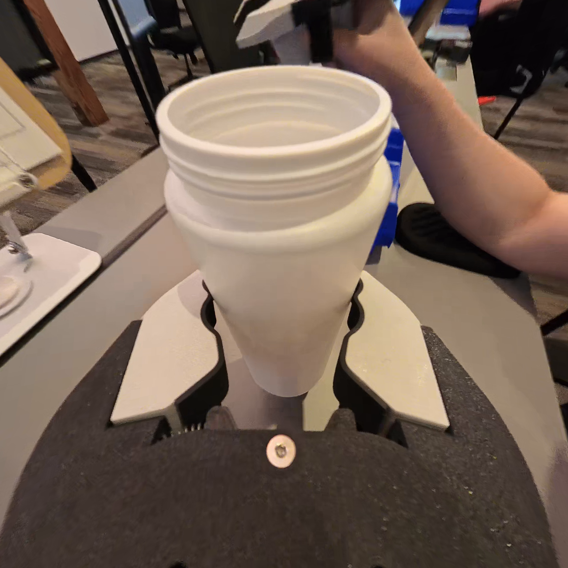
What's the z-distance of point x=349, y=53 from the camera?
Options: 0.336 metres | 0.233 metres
0.233 metres
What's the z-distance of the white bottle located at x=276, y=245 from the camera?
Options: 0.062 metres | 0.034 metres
0.062 metres
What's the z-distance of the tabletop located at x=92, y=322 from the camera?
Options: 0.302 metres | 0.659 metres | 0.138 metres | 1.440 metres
0.302 metres
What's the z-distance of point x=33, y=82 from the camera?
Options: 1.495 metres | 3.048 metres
3.048 metres
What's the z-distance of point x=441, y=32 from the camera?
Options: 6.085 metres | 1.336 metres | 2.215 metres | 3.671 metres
1.336 metres
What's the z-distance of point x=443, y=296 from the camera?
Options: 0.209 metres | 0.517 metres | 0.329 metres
0.329 metres
